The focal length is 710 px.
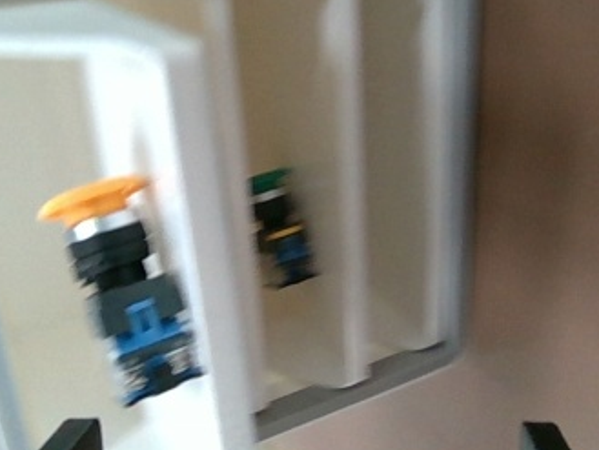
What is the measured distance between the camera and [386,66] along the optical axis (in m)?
0.422

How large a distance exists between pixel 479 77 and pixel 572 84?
7.4cm

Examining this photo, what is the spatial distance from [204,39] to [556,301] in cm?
23.8

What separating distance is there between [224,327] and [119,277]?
0.070 m

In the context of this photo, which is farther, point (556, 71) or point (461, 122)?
point (461, 122)

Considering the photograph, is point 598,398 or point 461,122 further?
point 461,122

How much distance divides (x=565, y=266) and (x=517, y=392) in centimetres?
10.5

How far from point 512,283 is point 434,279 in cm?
5.6

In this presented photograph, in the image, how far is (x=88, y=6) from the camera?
1.013 ft

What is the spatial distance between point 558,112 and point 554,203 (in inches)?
1.96

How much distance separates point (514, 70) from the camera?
378 mm

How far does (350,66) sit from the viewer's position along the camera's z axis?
0.381 meters

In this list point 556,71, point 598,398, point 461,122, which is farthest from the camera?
point 461,122

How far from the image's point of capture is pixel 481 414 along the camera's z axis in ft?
1.582

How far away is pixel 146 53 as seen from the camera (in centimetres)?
26.2

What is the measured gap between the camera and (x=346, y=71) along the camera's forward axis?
0.382 metres

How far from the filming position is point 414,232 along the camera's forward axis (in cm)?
46.3

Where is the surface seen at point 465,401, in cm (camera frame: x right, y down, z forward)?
(11.8, 12.5, 49.9)

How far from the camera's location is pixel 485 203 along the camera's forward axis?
42.8 centimetres

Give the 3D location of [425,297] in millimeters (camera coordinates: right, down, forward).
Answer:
(85, 48, 470)

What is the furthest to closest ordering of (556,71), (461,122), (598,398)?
(461,122)
(598,398)
(556,71)

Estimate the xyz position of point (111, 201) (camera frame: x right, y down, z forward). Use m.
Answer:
(-0.091, -0.012, 0.354)
